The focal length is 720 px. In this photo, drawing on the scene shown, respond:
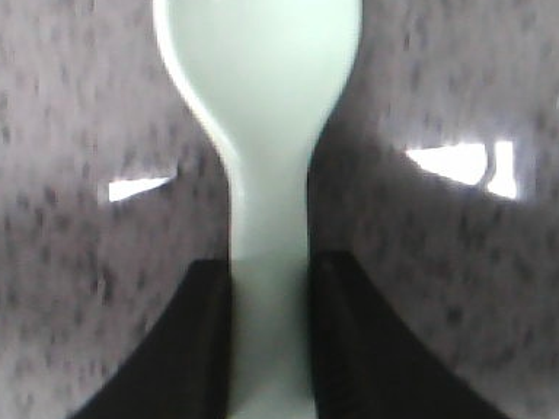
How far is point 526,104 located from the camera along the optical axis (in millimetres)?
127

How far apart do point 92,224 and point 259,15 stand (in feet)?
0.17

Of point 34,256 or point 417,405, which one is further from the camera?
point 34,256

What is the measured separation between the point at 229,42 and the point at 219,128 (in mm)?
14

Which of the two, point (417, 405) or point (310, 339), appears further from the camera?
point (310, 339)

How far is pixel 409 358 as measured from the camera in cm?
8.9

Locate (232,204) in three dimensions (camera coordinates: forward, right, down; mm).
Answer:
(121, -8, -1)

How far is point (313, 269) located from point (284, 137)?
22mm

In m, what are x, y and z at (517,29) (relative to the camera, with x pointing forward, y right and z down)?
(0.124, 0.041, -0.031)

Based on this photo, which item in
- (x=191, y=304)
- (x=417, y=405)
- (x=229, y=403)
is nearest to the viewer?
(x=417, y=405)

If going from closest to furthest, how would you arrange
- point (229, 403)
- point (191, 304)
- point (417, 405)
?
point (417, 405)
point (191, 304)
point (229, 403)

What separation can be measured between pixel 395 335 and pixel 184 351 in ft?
0.09

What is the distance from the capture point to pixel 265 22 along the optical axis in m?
0.11

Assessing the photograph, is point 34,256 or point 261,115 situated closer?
point 261,115

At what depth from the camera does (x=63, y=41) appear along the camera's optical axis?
0.427ft

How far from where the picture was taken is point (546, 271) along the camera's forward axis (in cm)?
13.4

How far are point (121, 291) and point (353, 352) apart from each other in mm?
64

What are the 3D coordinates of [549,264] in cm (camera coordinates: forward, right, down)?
(13.4, 4.8, 1.0)

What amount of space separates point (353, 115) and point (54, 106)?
5.5 centimetres

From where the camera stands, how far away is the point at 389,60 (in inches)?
4.98

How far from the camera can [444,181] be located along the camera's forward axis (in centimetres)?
13.1

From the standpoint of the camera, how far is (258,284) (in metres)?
0.12

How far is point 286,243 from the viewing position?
0.394 feet
